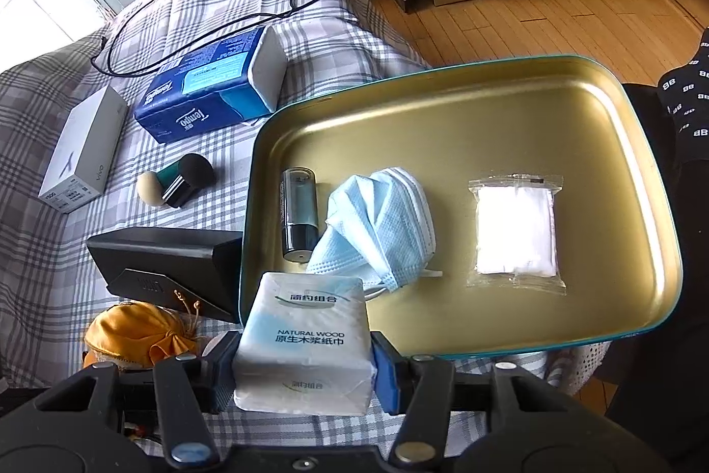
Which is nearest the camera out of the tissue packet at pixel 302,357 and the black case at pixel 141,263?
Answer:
The tissue packet, it seems.
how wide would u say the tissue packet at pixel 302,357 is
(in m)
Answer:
0.042 metres, roughly.
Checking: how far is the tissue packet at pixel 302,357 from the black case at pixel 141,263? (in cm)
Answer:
Around 22.2 centimetres.
